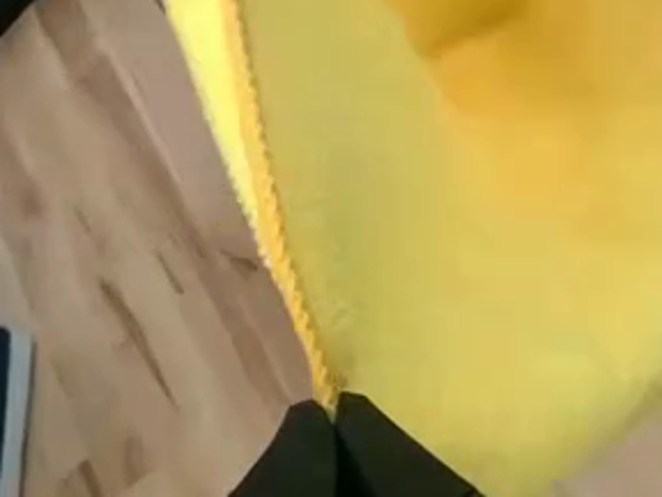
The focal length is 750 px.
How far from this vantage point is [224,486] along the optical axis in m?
0.39

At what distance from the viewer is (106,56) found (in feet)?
1.67

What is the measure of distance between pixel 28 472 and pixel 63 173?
0.20 metres

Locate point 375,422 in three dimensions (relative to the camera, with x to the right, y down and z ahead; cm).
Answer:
(0.6, 2.2, 9.5)

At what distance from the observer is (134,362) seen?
43.5 cm

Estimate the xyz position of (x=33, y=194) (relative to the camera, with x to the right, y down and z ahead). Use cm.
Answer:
(-20.7, -3.8, 50.5)

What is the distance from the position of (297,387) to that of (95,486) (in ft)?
0.48

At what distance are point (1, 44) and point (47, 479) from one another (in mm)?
330

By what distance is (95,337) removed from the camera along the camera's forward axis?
45.1cm

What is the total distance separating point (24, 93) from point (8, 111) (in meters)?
0.02

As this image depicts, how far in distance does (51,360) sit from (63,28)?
0.792 ft

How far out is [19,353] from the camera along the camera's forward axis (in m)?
0.46

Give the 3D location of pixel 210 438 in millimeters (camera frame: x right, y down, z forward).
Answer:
(-67, 105, 401)

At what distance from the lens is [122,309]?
17.64 inches

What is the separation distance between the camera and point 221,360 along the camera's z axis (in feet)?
1.35

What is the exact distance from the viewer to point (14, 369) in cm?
45.0

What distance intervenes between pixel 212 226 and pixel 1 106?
22.5cm

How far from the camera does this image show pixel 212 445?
0.40 m
